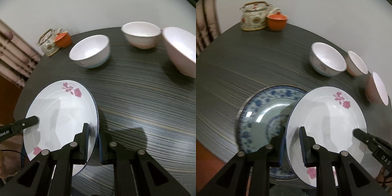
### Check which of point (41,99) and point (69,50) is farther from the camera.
Point (69,50), it's more distant.

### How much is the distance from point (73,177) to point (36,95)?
~33.3 centimeters

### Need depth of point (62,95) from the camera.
It's 17.2 centimeters away.

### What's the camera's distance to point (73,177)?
Close to 15.1 centimeters.

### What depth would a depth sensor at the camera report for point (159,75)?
About 17.9 centimeters from the camera.

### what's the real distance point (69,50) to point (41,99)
Around 28.5 centimeters.

